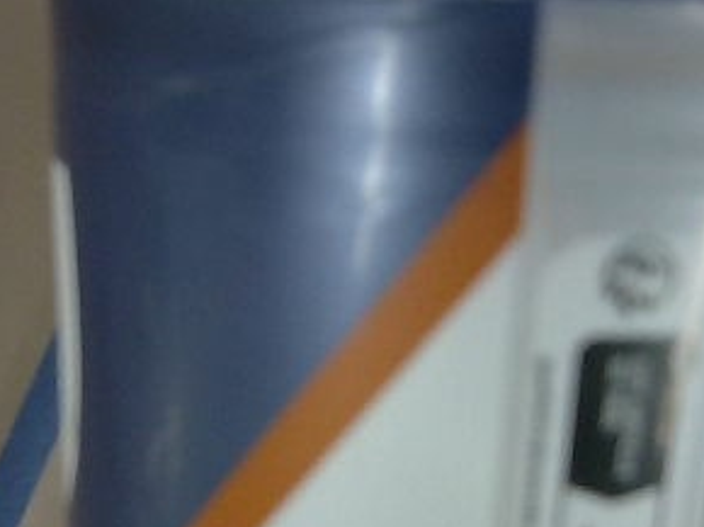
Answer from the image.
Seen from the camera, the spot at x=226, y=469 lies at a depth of 8 centimeters.
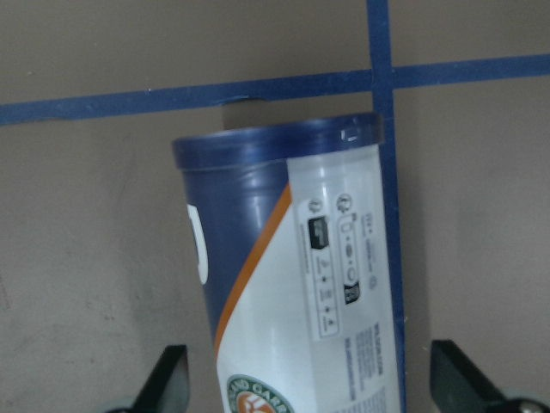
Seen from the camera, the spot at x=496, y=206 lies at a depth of 20 centimeters.
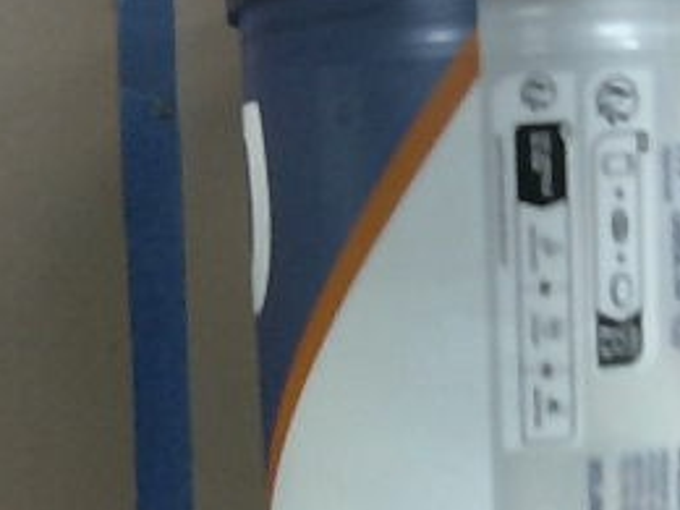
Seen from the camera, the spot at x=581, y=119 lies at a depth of 13 centimeters.
